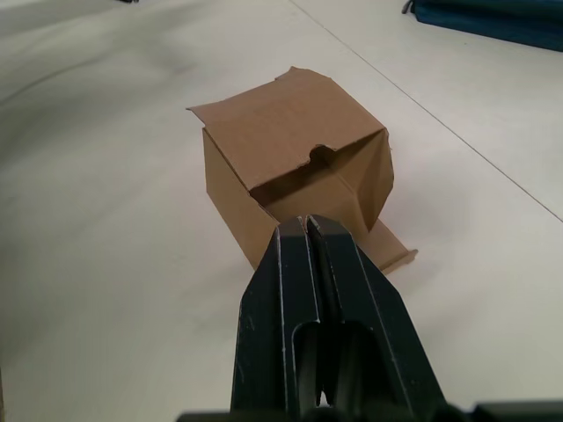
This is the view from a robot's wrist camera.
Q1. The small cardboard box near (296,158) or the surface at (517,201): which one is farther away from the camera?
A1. The surface at (517,201).

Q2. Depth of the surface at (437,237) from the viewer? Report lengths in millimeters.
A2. 243 mm.

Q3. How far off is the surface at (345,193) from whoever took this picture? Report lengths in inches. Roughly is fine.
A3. 10 in.

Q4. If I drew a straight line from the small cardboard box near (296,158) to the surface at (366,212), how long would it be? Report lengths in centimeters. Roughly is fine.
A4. 7 cm.

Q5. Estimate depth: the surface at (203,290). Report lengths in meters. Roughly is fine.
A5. 0.22 m.

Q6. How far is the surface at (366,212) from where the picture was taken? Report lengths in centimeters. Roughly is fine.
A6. 24 cm.

